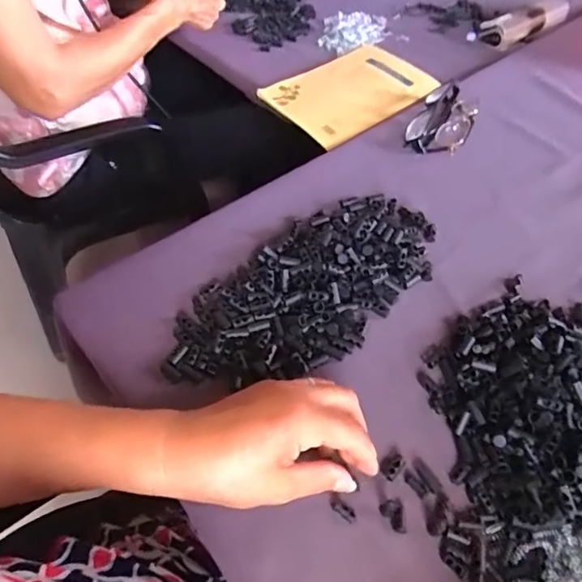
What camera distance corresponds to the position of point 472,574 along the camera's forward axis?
30.8cm

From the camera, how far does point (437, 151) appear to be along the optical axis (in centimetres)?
56.2

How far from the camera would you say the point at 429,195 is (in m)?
0.514

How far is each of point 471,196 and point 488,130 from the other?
123 millimetres

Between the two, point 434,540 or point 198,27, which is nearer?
point 434,540

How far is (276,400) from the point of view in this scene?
0.983 ft

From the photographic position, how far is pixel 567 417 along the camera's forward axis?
34.4 cm

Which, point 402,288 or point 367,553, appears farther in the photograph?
point 402,288

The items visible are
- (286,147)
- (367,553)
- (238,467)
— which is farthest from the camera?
(286,147)

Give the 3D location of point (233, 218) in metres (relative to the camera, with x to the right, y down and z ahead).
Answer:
(-0.056, -0.071, 0.482)

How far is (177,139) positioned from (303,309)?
45.3 centimetres

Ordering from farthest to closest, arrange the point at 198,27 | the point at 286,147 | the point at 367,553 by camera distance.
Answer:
the point at 286,147, the point at 198,27, the point at 367,553

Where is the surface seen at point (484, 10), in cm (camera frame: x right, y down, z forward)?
(32.9, -47.8, 83.5)

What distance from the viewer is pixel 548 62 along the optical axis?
0.699 meters

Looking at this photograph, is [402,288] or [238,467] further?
[402,288]

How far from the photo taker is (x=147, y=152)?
739 mm

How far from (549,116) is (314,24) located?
396 millimetres

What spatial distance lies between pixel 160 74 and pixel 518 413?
695 mm

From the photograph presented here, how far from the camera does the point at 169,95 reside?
0.803 meters

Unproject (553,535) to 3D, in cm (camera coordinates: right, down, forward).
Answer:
(17.4, 16.2, 32.5)

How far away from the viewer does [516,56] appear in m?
0.705

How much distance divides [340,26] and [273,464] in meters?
0.714

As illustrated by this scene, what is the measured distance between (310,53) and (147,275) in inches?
18.60
